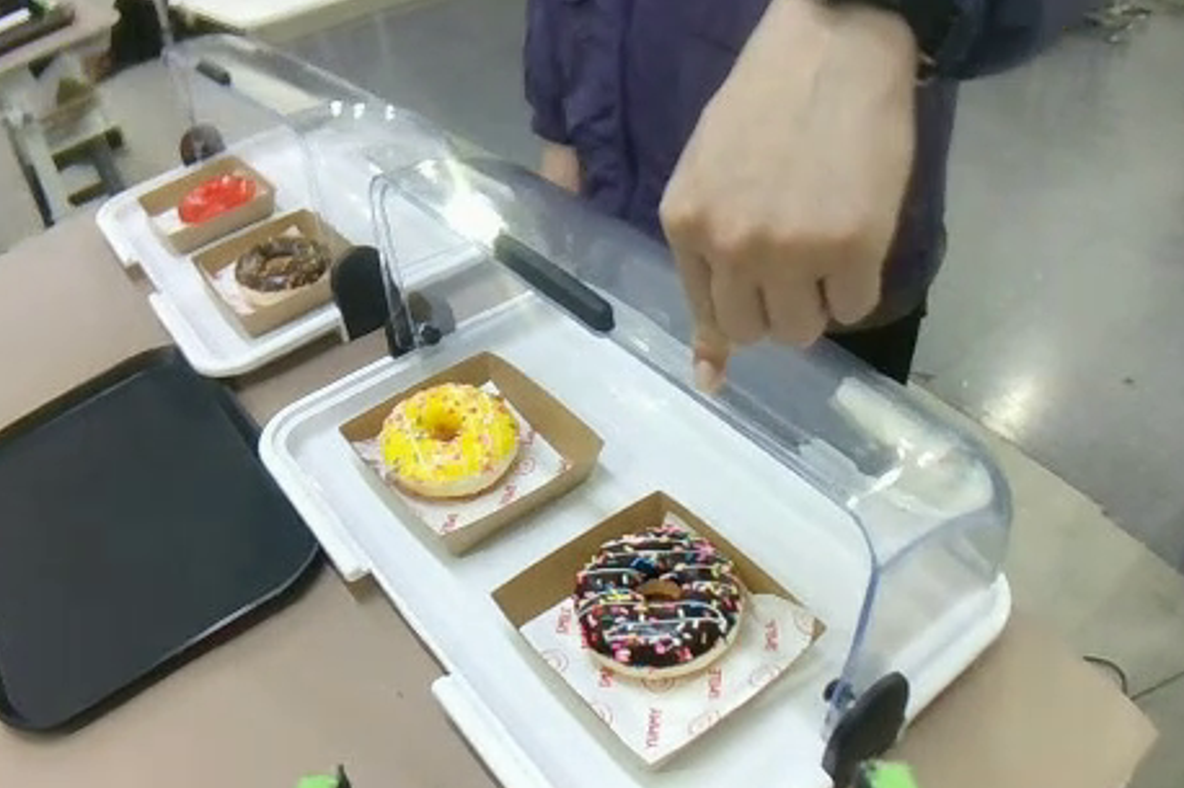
the yellow donut depth value: 25.2 inches
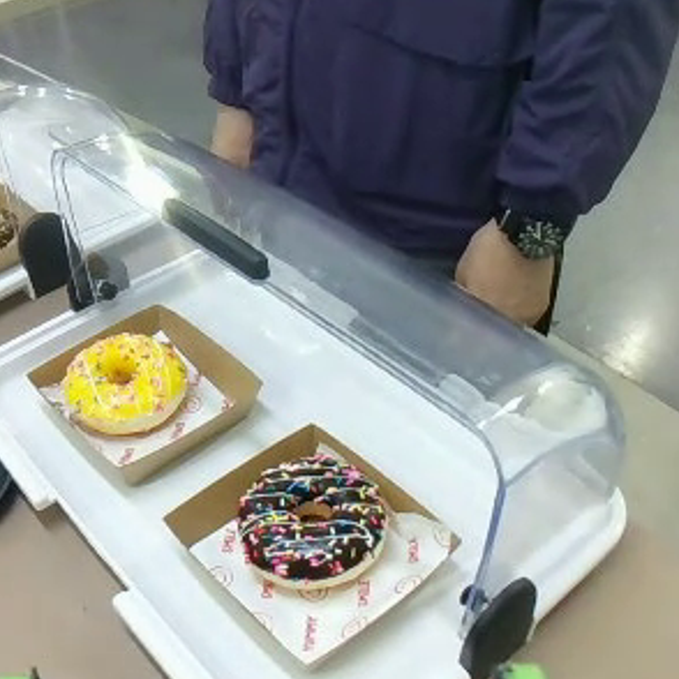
the yellow donut depth value: 25.1 inches
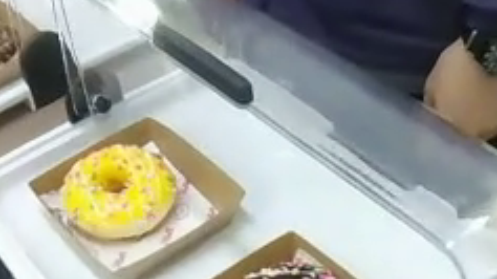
the yellow donut depth value: 25.1 inches
